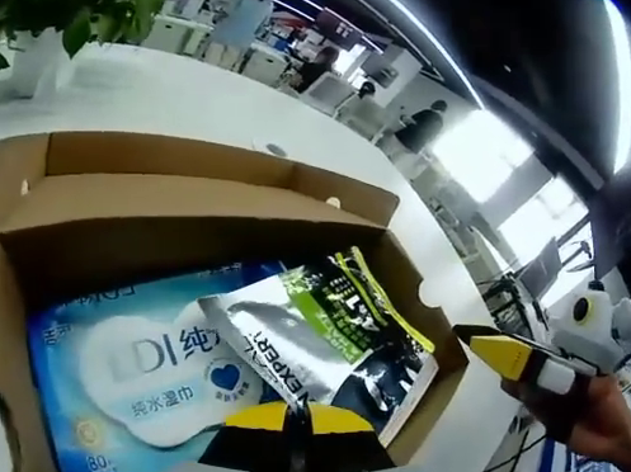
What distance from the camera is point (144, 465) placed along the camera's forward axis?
0.067 meters

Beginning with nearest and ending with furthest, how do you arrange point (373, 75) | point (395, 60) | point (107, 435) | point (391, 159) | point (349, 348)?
1. point (107, 435)
2. point (349, 348)
3. point (373, 75)
4. point (391, 159)
5. point (395, 60)

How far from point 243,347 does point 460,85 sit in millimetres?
5710

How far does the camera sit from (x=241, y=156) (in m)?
0.283

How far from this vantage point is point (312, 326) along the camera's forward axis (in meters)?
0.143

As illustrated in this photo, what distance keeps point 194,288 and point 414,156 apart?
3.773m

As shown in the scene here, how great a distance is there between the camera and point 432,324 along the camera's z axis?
0.706 feet

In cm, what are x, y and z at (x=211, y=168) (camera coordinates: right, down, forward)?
(-10.8, -7.5, 26.3)

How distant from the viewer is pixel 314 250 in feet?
0.683

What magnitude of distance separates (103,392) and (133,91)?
0.486 meters

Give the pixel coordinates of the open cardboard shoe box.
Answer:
(185,203)

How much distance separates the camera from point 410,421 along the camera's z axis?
0.140 meters

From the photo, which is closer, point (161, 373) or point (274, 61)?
point (161, 373)

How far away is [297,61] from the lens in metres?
2.594

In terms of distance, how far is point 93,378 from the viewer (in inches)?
3.04

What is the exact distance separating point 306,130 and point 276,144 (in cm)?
22.5

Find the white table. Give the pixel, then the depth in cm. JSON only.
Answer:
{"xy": [159, 94], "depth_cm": 38.5}

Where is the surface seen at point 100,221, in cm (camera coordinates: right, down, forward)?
(-8.9, -1.0, 8.6)

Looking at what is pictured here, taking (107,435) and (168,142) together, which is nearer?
(107,435)
